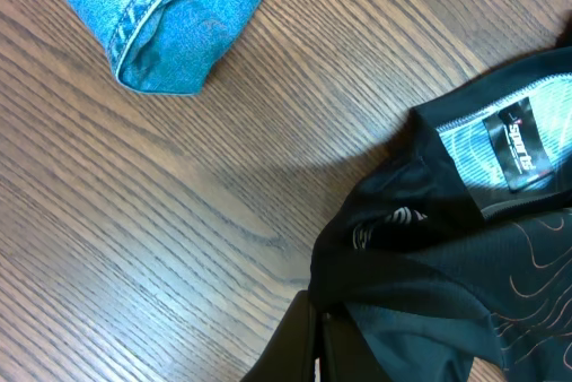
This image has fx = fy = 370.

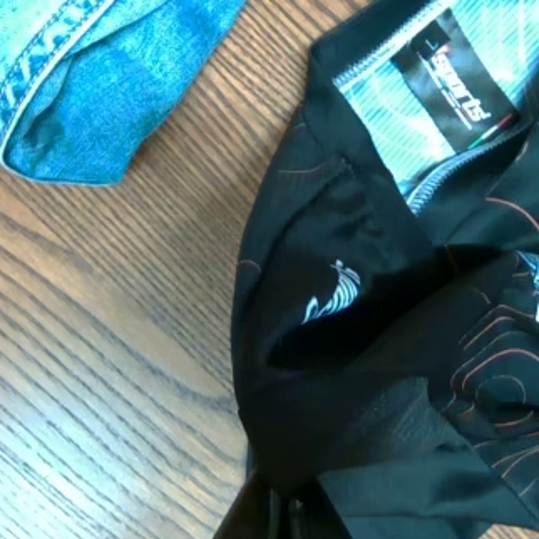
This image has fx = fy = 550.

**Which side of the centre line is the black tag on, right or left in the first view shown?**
right

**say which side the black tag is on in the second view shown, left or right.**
right

